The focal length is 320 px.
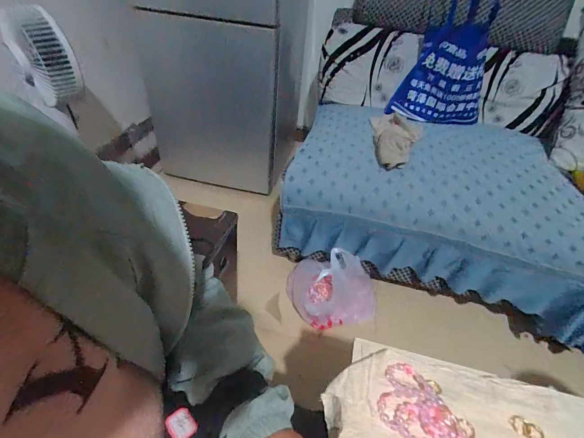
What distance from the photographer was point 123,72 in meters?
1.60

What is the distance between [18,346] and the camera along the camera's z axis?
165 millimetres

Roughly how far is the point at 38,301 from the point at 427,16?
1.34m

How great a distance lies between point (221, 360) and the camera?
0.958ft

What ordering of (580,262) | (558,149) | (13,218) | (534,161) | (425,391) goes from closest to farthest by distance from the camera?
(13,218), (425,391), (580,262), (534,161), (558,149)

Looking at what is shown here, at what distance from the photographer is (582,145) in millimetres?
1047

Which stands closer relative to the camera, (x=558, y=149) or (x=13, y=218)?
(x=13, y=218)

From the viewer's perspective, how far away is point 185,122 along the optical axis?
1977 millimetres

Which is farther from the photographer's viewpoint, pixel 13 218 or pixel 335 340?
pixel 335 340

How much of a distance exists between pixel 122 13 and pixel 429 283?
1535 mm

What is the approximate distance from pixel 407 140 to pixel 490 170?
0.838 ft

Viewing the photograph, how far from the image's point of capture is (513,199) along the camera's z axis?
0.89 meters

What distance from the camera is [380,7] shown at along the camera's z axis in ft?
3.66

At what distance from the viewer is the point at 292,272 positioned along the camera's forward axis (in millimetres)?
1175

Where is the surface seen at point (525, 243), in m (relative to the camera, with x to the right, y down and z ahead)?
(0.611, 0.064, 0.840)

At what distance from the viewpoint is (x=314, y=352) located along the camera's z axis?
3.308ft

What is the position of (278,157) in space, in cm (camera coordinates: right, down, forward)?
(-8.9, -41.7, 216.2)

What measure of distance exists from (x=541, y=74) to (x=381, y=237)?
2.794 feet

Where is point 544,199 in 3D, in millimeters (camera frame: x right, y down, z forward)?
(712, -55, 904)

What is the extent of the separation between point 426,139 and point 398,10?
1.534 feet

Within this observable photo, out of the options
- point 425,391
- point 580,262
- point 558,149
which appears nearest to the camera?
point 425,391

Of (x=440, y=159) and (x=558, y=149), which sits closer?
(x=440, y=159)

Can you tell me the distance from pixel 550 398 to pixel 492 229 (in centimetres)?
52.0
